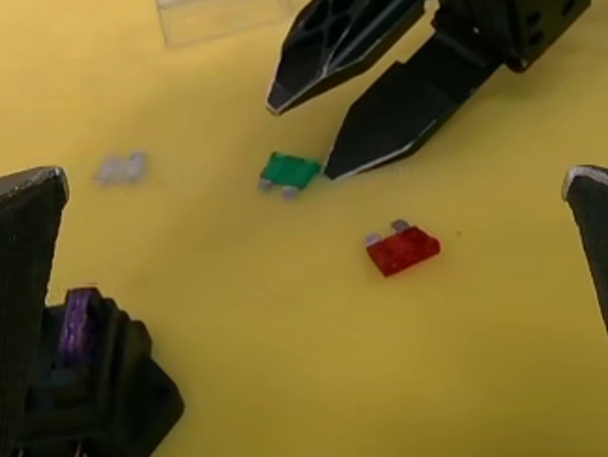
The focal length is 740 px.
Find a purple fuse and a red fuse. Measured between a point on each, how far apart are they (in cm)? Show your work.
Purple fuse: at (79, 332), depth: about 17.0 cm
Red fuse: at (399, 251), depth: about 21.0 cm
Offset across the image: about 8.3 cm
Depth offset = 21.0 - 17.0 = 4.0 cm
Total distance = sqrt(offset across the image^2 + depth offset^2) = sqrt(8.3^2 + 4.0^2) = 9.2 cm
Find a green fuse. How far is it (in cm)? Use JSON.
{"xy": [287, 171], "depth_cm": 25.1}
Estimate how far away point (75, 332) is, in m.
0.170
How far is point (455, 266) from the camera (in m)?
0.203
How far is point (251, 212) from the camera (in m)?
0.238
